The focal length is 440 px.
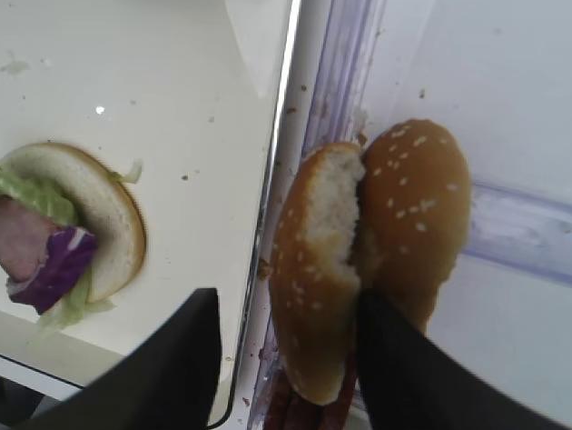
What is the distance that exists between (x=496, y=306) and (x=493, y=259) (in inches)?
0.96

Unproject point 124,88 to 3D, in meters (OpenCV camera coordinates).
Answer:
(-0.076, -0.060, 0.210)

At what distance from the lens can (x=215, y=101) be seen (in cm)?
20.0

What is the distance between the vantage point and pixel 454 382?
7.9 centimetres

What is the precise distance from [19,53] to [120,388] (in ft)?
0.676

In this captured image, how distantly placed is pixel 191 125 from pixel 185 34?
4.0cm

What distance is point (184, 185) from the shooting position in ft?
0.727

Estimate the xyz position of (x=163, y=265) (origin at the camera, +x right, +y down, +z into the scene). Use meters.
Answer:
(-0.067, 0.028, 0.246)

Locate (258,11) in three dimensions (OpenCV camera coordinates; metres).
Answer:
(-0.011, -0.083, 0.179)

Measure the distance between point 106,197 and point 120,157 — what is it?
0.070 feet

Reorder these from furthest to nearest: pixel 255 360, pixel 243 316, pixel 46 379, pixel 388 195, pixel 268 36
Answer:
pixel 46 379 → pixel 243 316 → pixel 268 36 → pixel 388 195 → pixel 255 360

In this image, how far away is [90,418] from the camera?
68 mm

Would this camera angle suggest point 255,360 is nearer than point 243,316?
Yes

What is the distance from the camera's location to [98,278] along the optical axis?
0.243 meters

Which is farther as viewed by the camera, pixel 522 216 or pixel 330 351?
pixel 522 216

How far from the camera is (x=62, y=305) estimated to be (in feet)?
0.826

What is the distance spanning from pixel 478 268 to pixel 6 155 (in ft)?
0.785

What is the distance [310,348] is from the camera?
0.285 ft

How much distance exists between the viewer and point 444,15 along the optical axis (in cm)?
16.3

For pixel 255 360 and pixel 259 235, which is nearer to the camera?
pixel 255 360

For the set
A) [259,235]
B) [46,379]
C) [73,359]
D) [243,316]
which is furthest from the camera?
[46,379]

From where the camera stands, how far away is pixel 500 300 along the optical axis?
0.662 feet

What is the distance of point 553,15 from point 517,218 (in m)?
0.078
